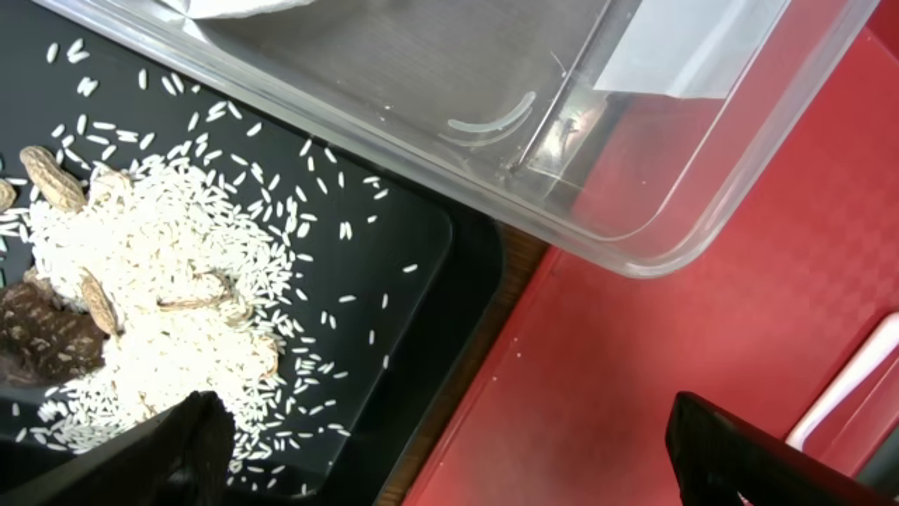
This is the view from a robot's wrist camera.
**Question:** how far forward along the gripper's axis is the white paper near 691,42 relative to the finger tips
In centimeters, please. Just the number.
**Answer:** 7.8

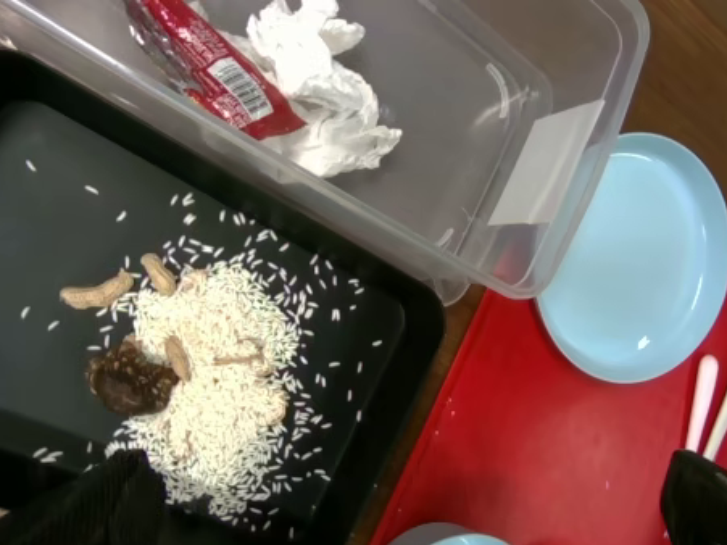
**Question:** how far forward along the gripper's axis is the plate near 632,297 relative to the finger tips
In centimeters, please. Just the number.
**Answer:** 29.8

